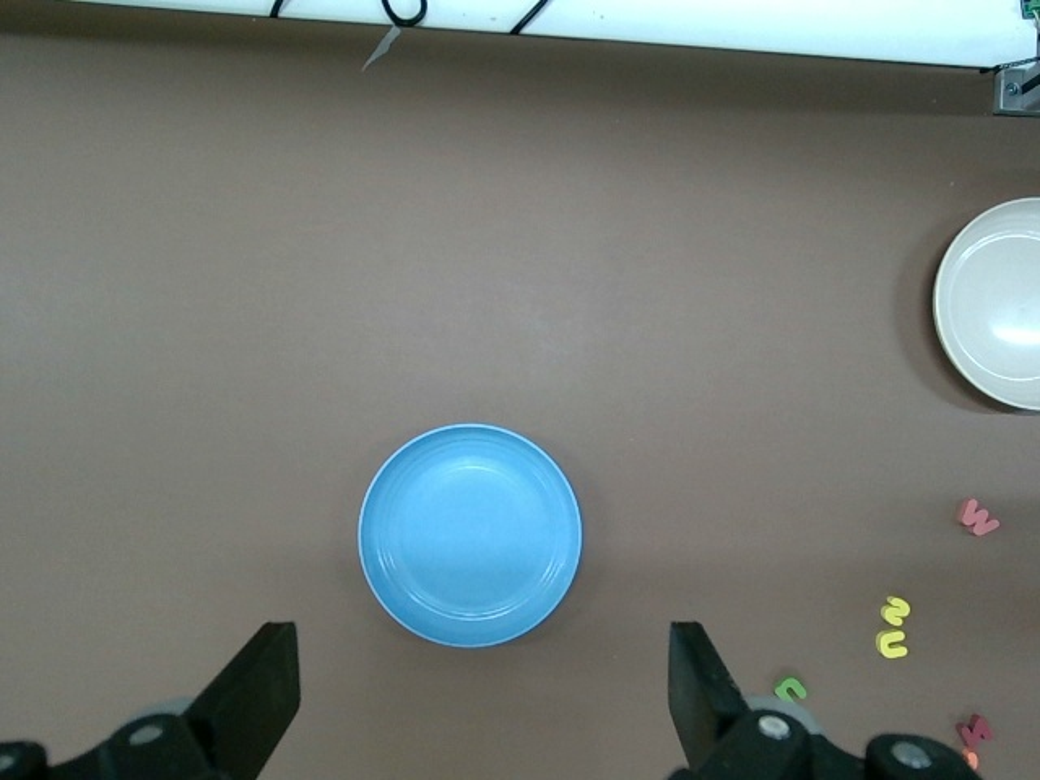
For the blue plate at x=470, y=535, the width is 19.7 cm.
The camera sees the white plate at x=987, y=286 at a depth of 58.6 cm.
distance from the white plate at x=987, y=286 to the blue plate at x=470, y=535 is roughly 53.6 cm
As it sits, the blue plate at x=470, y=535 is 1.7 cm tall.
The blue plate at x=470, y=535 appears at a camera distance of 57.4 cm.
